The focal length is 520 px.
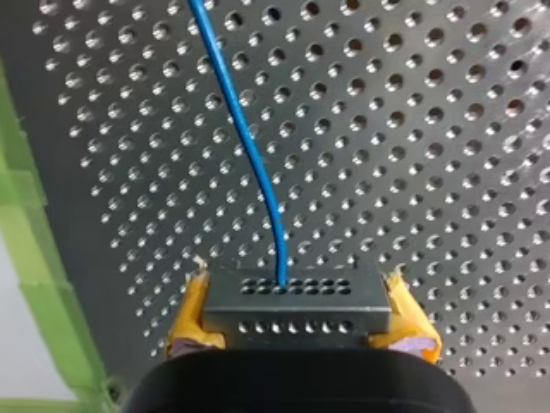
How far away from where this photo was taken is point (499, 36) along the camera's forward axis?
0.25m

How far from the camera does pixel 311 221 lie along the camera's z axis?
323 millimetres

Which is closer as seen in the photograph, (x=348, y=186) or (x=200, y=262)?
(x=348, y=186)

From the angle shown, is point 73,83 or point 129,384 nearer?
point 73,83

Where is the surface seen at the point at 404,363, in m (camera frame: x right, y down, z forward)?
(0.020, 0.025, 0.080)

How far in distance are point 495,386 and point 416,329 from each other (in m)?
0.30

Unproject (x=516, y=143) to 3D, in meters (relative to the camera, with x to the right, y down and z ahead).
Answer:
(0.132, -0.034, 0.281)

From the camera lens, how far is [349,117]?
11.27 inches

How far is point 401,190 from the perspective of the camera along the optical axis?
30.4cm

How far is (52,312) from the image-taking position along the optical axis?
400mm

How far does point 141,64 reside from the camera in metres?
0.29

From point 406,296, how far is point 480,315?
0.24m

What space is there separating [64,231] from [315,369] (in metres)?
0.32

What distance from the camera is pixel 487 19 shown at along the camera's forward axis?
252 millimetres

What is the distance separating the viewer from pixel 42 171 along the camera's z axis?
33.9 centimetres

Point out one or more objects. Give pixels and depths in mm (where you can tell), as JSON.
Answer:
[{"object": "grey connector", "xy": [296, 303], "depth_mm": 114}, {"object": "perforated table", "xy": [480, 172], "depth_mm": 289}, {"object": "blue cable", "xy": [253, 147]}]
